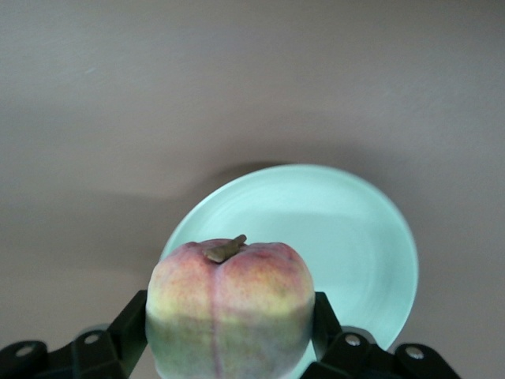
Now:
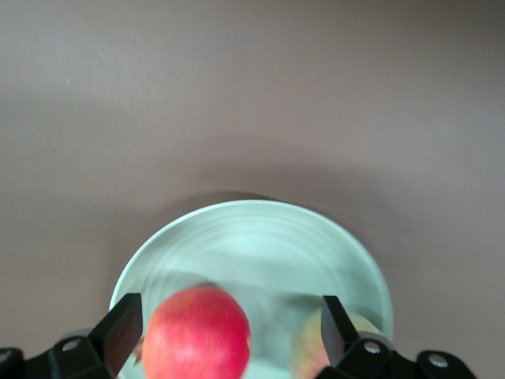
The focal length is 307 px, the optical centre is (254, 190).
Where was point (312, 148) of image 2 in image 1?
[332, 113]
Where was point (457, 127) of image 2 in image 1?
[469, 78]
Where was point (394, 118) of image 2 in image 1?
[408, 75]
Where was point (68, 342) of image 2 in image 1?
on the gripper
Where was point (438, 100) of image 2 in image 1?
[449, 53]
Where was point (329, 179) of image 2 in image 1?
[350, 141]
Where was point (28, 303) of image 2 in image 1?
[73, 290]
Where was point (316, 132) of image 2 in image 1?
[334, 96]
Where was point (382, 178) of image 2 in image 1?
[400, 135]
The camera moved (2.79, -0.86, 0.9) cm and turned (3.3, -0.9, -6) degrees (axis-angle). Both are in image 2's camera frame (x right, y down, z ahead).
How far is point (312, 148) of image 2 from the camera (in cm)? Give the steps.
Same point in image 1: (332, 113)
Lens distortion: small
With the camera's turn undone = (332, 113) rotated by (-3.3, 0.9, 6) degrees = (343, 140)
Shift in x = 343 - 312 = 31 px
Pixels from centre = 343 - 254 = 89 px
Depth = (focal length * move right - pixels from centre * move ahead) / shift = (307 * 2.79 - 89 * 0.9) / 31 = (856.53 - 80.1) / 31 = 776.43 / 31 = 25.0 cm
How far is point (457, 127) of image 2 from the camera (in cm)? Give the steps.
Same point in image 1: (469, 78)
Lens distortion: small
With the camera's turn undone = (469, 78) rotated by (-3.3, 0.9, 6) degrees = (482, 119)
Shift in x = 482 - 457 = 25 px
Pixels from centre = 482 - 254 = 228 px
Depth = (focal length * move right - pixels from centre * move ahead) / shift = (307 * 2.79 - 228 * 0.9) / 25 = (856.53 - 205.2) / 25 = 651.33 / 25 = 26.1 cm
